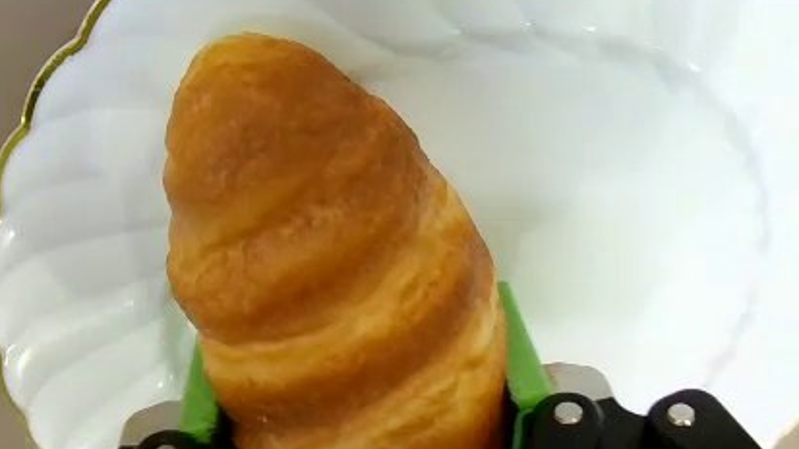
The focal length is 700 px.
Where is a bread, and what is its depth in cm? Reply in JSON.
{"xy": [333, 291], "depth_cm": 10.1}
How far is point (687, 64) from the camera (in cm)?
11.8
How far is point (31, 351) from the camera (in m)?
0.145
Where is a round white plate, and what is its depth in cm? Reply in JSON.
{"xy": [614, 51], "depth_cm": 11.7}
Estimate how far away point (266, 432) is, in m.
0.105
